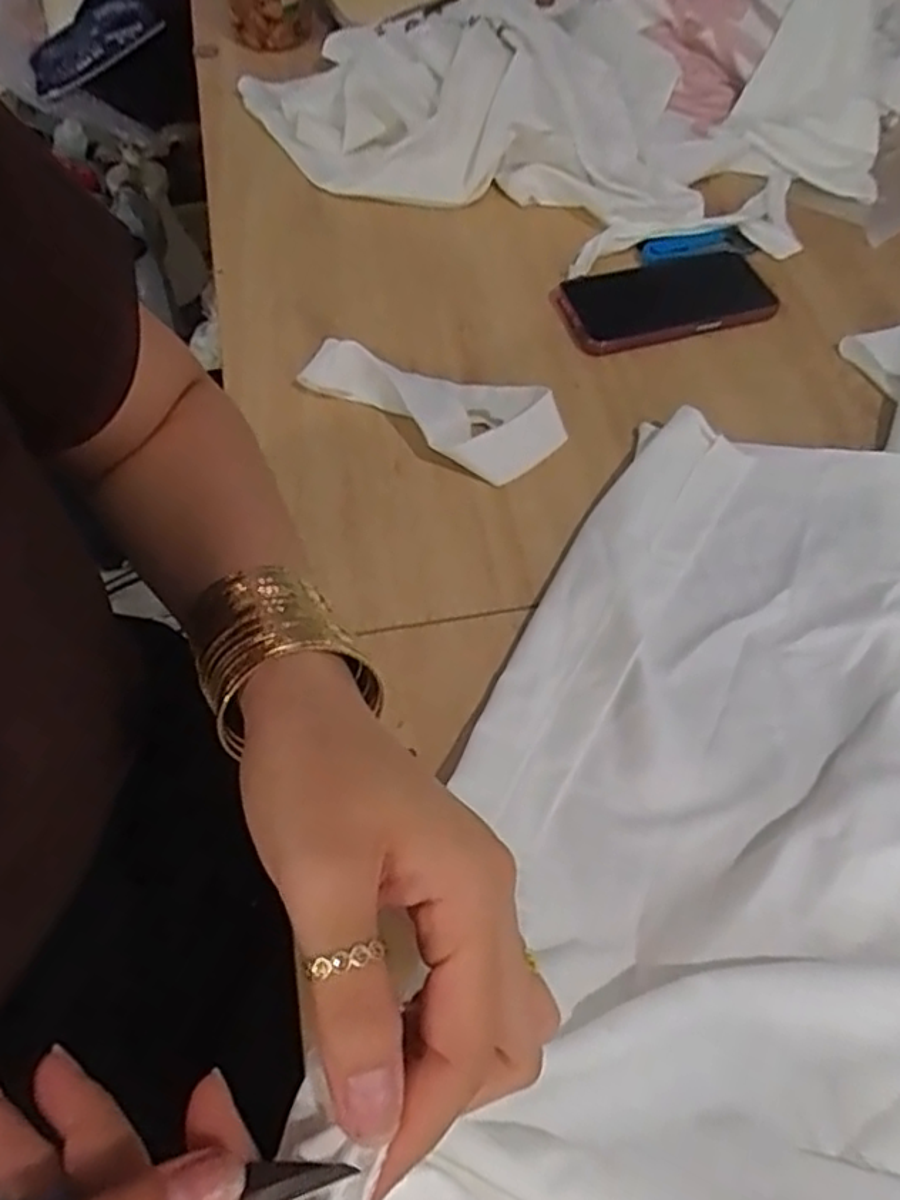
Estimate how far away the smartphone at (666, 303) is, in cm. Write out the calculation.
Edges: (564, 324), (766, 283)
Real span across the view ≈ 16.4 cm
Span in pixels = sqrt((766 - 564)^2 + (324 - 283)^2) = 206 px
Focal length ≈ 820 px
Depth = focal length * real span / span in pixels = 820 * 16.4 / 206 = 65.3 cm
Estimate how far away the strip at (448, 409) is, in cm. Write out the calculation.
Edges: (330, 339), (553, 454)
Real span across the view ≈ 17.6 cm
Span in pixels = sqrt((553 - 330)^2 + (454 - 339)^2) = 251 px
Depth = focal length * real span / span in pixels = 820 * 17.6 / 251 = 57.5 cm
